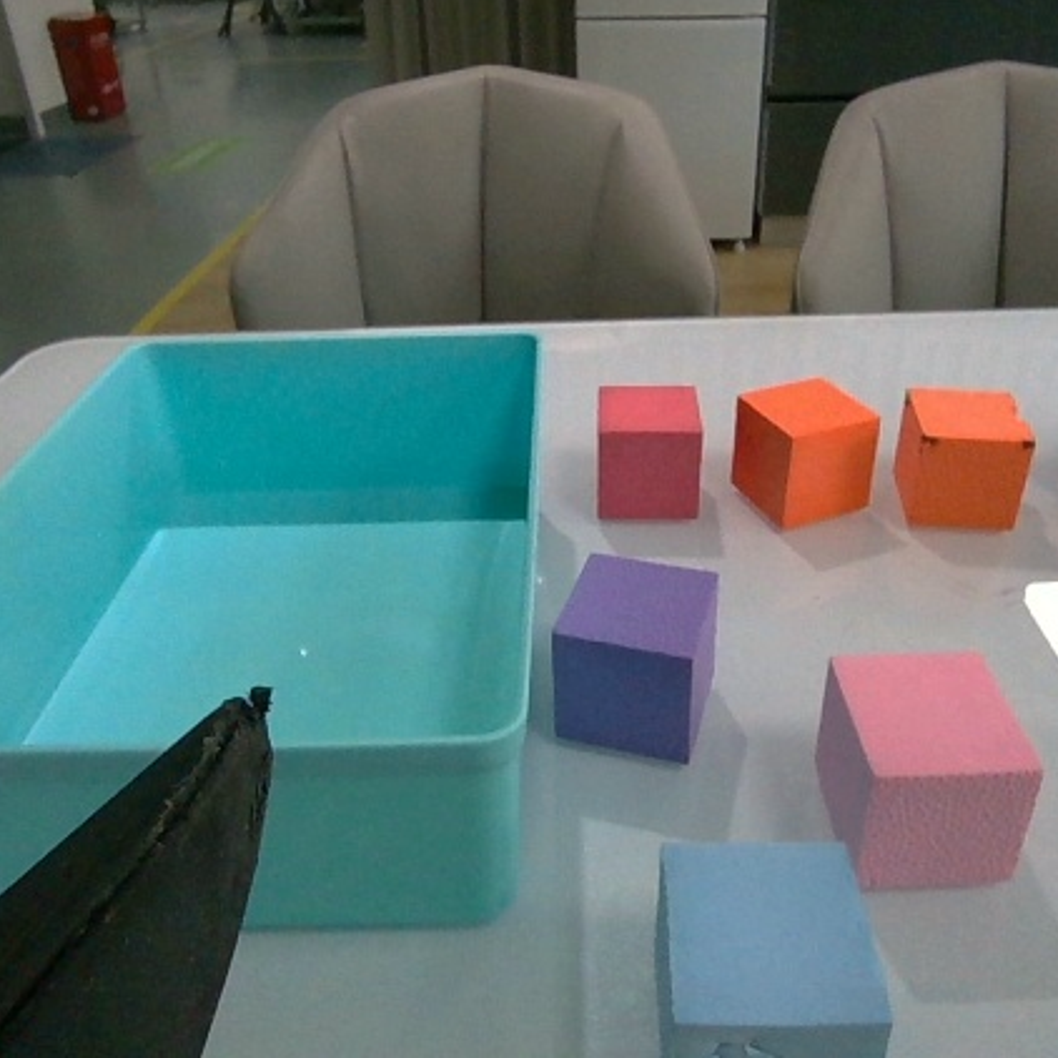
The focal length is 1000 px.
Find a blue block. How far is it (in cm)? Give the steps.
Position in the image: (768, 963)
Edges: (658, 950), (873, 950)
Size in pixels = 873 - 658 = 215 px
Actual size: about 6.1 cm
Distance from the camera = focal length * actual size / size in pixels = 1000 * 6.1 / 215 = 28.4 cm
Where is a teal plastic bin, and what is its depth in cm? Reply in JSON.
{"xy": [299, 517], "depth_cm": 60.1}
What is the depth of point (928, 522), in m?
0.57
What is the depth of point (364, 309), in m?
1.08
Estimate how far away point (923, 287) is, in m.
1.03
